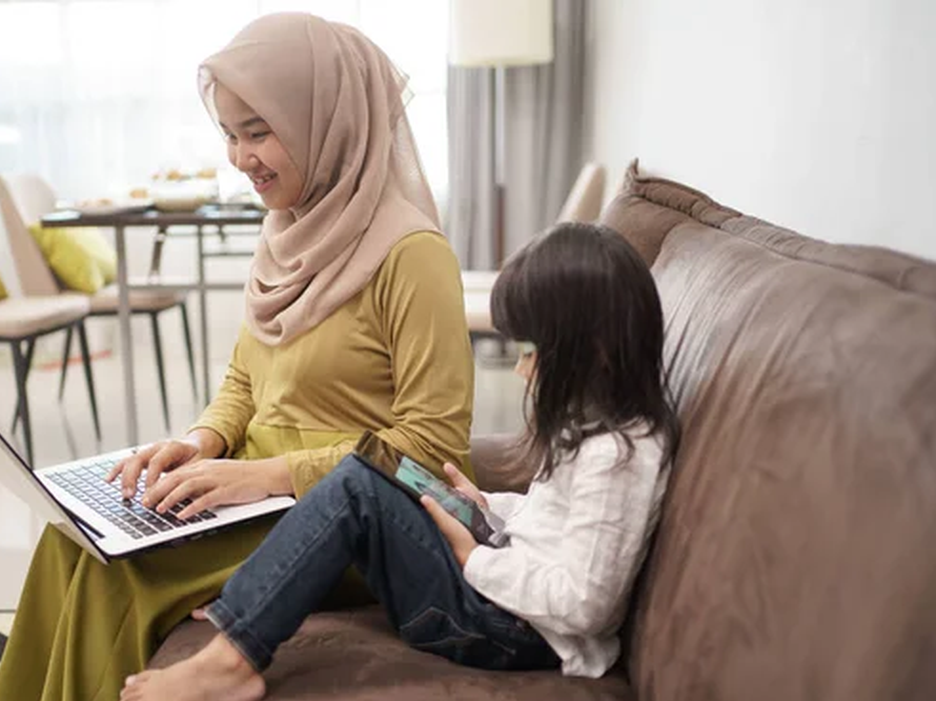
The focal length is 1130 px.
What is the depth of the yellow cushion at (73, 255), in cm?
381.6
